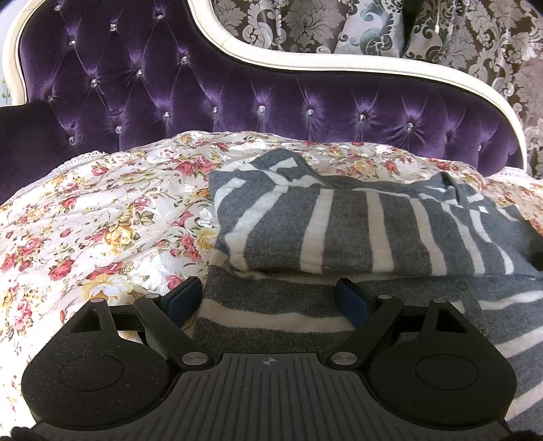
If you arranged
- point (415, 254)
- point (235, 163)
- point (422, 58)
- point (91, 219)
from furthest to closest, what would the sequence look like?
point (422, 58) > point (235, 163) > point (91, 219) > point (415, 254)

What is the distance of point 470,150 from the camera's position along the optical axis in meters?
0.366

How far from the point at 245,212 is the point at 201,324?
3.35 inches

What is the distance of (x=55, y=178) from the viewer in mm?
247

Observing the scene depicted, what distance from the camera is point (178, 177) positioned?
235mm

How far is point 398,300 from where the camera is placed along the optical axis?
0.300 feet

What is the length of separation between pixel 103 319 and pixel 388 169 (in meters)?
0.335

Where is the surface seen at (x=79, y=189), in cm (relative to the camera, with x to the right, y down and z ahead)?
(-23.1, -4.6, 24.5)

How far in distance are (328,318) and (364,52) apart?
1.557ft

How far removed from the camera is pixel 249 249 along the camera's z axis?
13.6 centimetres

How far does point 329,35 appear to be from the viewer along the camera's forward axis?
369mm

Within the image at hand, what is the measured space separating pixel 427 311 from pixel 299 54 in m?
0.470

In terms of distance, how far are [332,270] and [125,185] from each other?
228 millimetres

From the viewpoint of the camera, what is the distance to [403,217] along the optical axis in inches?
6.93

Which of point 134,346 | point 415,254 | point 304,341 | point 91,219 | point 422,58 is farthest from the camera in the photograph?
point 422,58

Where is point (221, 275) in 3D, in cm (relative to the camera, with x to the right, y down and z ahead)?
(-2.5, 2.7, 13.7)

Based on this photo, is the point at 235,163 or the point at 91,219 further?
the point at 235,163

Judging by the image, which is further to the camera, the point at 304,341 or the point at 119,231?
the point at 119,231

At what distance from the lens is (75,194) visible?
0.224m

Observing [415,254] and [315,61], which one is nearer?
[415,254]

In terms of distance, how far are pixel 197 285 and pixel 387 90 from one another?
43.9 cm

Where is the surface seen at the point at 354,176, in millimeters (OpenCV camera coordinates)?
(100, -57, 276)

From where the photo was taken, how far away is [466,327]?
63 millimetres
